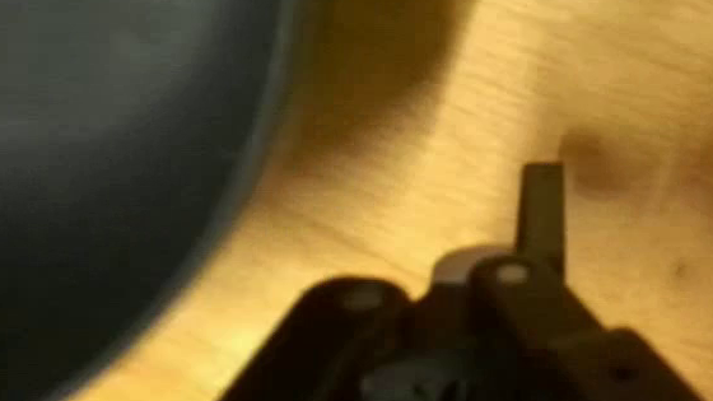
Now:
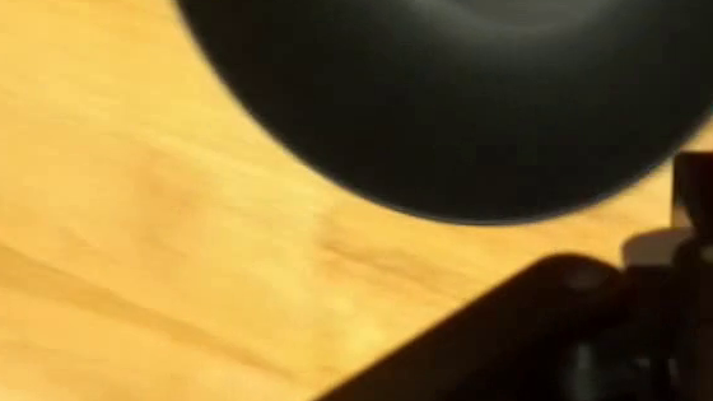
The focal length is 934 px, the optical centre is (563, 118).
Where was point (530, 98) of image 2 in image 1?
[37, 234]
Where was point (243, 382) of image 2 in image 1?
out of view
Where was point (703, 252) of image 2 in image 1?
on the gripper
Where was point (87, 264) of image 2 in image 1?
out of view
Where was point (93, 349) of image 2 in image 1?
out of view
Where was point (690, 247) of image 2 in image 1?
on the gripper
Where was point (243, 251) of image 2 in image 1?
out of view
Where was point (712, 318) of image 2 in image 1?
on the gripper
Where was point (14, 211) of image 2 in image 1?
out of view
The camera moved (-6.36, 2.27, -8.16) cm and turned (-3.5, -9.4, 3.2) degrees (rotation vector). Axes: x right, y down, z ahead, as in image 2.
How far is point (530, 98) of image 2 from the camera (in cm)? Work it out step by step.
Same point in image 1: (37, 234)
Lens distortion: small
Corrected for the turn = (37, 234) rotated by (3.5, 9.4, -3.2) degrees = (231, 193)
Disparity in x = 231 - 530 = -299 px
Pixels from centre = 231 - 563 = -332 px
Depth = (focal length * move right - pixels from centre * move ahead) / disparity = (934 * (-6.36) - (-332) * (-8.16)) / (-299) = (-5940.24 - 2709.12) / (-299) = -8649.36 / (-299) = 28.9 cm
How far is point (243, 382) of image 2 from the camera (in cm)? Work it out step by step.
Same point in image 1: out of view, so can't triangulate
Depth by eye ≈ 40.7 cm
